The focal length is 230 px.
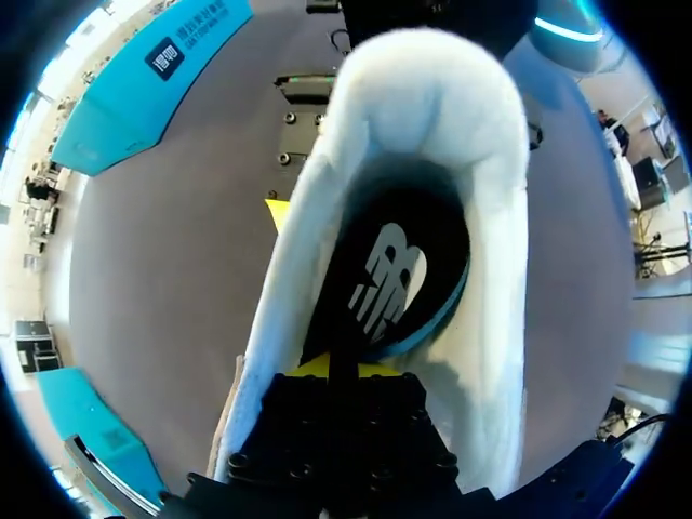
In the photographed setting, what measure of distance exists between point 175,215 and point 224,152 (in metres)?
0.073

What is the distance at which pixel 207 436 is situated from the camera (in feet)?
0.460

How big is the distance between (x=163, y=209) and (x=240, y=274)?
0.121 metres

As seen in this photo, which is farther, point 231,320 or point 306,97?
point 231,320

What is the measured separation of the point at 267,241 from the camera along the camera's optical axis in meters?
0.152

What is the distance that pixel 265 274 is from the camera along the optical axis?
0.491ft

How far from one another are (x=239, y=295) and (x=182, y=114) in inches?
9.84

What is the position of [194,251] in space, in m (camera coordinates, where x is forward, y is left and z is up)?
(0.158, 0.123, 0.011)

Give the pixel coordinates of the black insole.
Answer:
(395, 276)

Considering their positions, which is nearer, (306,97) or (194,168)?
(306,97)

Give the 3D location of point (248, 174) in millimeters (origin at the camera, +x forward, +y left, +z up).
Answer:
(160, 76, 71)

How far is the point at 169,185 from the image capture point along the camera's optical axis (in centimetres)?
17.1

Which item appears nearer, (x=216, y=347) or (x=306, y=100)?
(x=306, y=100)

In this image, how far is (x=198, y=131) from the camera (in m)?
0.175

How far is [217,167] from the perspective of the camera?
0.540ft

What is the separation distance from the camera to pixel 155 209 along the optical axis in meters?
0.170

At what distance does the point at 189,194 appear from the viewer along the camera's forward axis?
0.543 ft
